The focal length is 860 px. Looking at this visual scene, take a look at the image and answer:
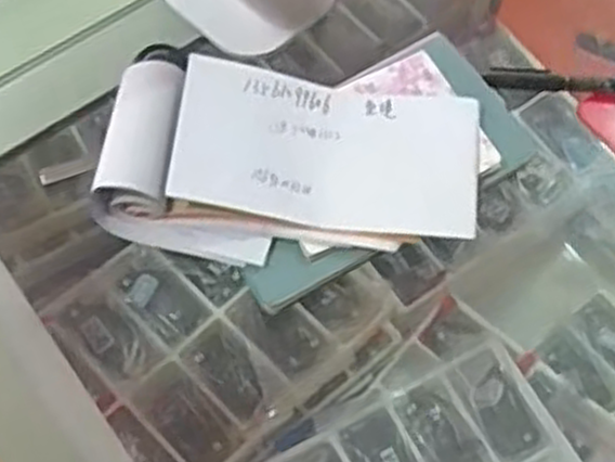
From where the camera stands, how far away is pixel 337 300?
641mm

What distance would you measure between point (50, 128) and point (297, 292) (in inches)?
7.49

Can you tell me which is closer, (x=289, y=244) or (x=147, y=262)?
(x=289, y=244)

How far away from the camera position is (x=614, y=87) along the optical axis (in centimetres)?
51.0

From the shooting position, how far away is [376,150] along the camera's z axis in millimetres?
472

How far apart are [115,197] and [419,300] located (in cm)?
31.5

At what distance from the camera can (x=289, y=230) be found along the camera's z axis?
1.483 feet

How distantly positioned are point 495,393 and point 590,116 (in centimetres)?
20.8

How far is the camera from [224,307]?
0.630 m

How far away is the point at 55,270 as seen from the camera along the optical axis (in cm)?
67.8

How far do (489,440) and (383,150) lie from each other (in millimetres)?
241

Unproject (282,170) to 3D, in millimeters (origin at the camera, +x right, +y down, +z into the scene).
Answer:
(-14, -31, 457)

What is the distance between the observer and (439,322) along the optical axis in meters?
0.661

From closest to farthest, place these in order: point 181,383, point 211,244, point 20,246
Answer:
1. point 211,244
2. point 181,383
3. point 20,246

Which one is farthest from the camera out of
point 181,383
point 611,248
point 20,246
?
point 611,248

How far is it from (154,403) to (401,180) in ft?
0.843

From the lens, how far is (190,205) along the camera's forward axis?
449mm

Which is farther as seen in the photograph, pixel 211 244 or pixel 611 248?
pixel 611 248

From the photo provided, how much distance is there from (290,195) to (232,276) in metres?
0.198

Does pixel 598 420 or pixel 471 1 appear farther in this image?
pixel 471 1

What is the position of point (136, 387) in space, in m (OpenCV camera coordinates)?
(-0.123, 0.113, 0.610)

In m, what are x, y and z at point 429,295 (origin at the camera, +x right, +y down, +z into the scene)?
(0.098, 0.052, 0.686)

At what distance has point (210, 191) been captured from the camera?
44.0cm
